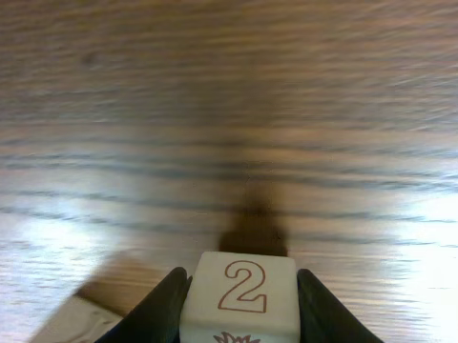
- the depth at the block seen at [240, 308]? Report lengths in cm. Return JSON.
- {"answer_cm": 7.5}
